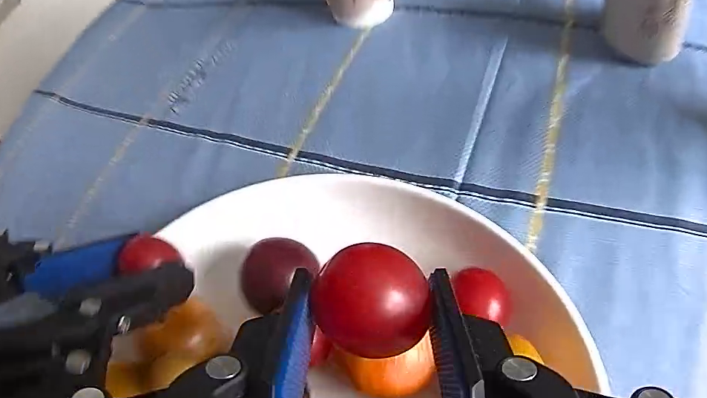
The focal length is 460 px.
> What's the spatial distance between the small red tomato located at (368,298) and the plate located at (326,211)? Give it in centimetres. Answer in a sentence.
A straight line from the small red tomato located at (368,298) to the plate located at (326,211) would be 12.6cm long.
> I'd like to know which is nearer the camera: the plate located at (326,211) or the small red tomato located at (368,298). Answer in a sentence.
Of the two, the plate located at (326,211) and the small red tomato located at (368,298), the one nearest the camera is the small red tomato.
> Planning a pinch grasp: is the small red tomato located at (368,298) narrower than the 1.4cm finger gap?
No.
